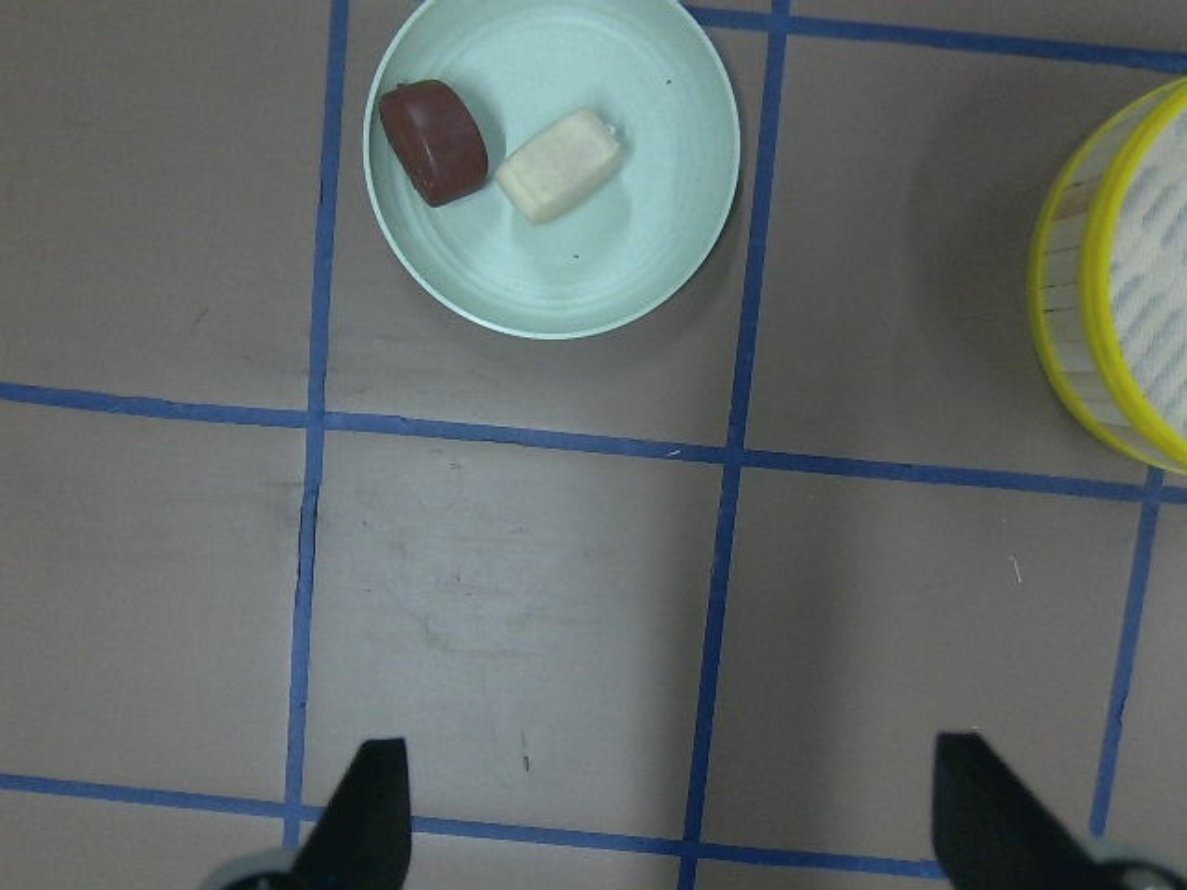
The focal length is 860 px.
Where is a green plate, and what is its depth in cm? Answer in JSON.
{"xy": [529, 63], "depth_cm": 47.0}
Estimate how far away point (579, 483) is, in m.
0.495
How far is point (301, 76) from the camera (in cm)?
47.6
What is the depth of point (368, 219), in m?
0.483
